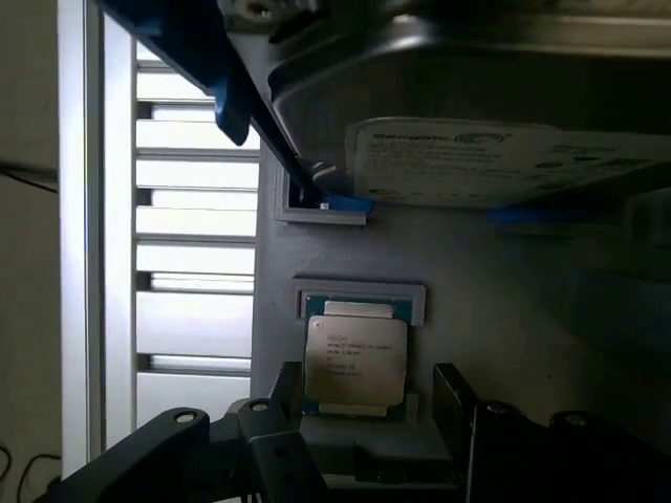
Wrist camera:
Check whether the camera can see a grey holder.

yep

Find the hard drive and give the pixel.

(493, 162)

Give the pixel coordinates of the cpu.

(355, 357)

